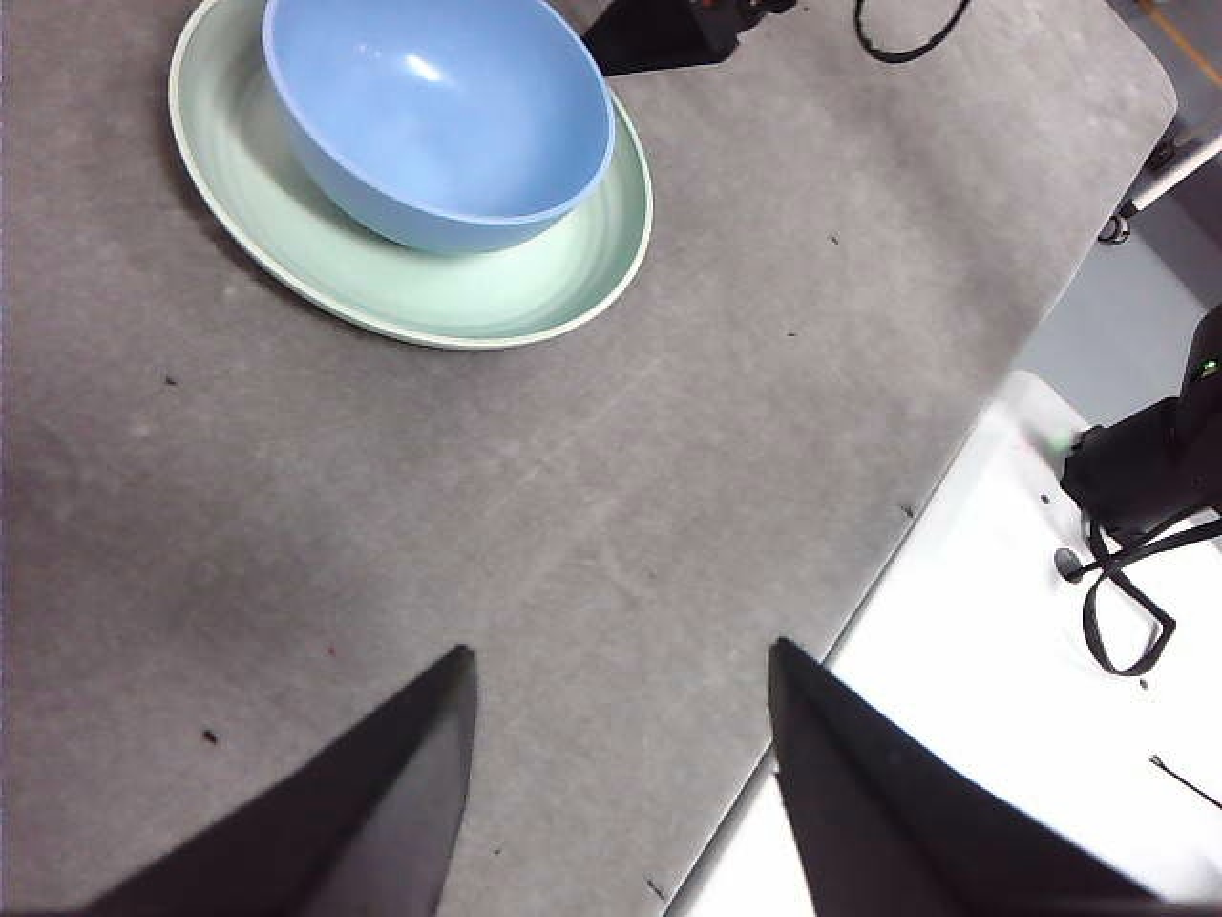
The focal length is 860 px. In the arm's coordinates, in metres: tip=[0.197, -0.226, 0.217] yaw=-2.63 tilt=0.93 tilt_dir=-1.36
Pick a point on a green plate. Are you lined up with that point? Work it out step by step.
Green plate: pixel (524, 295)
Going straight down, the gripper lands at: (406, 828)
Offset right in the picture ≈ 0.022 m
Offset up in the picture ≈ 0.216 m
Picture right, in the arm's axes = (cos(yaw), sin(yaw)) = (cos(-2.63), sin(-2.63)) = (-0.872, -0.490)
Picture up, in the arm's axes = (-sin(yaw), cos(yaw)) = (0.490, -0.872)
Move = offset right × picture right + offset up × picture up = 0.022 × (-0.872, -0.490) + 0.216 × (0.490, -0.872) = (0.087, -0.199) m
New position = tip + move = (0.197, -0.226) + (0.087, -0.199) = (0.284, -0.425) m
Length of the move = √(0.087² + (-0.199)²) = 0.217 m
Lined up (within 0.02 m)? 0.217 ≥ 0.02, so no
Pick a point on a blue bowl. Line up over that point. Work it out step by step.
Blue bowl: pixel (451, 123)
Going straight down, the gripper lands at: (406, 828)
Offset right in the picture ≈ -0.019 m, after correcting for the viewing angle (in raw pixels, the point is right of the landing spot)
Offset up in the picture ≈ 0.294 m
Picture right, in the arm's axes = (cos(yaw), sin(yaw)) = (cos(-2.63), sin(-2.63)) = (-0.872, -0.490)
Picture up, in the arm's axes = (-sin(yaw), cos(yaw)) = (0.490, -0.872)
Move = offset right × picture right + offset up × picture up = -0.019 × (-0.872, -0.490) + 0.294 × (0.490, -0.872) = (0.161, -0.247) m
New position = tip + move = (0.197, -0.226) + (0.161, -0.247) = (0.358, -0.473) m
Length of the move = √(0.161² + (-0.247)²) = 0.295 m
Lined up before the move (within 0.02 m)? 0.295 ≥ 0.02, so no
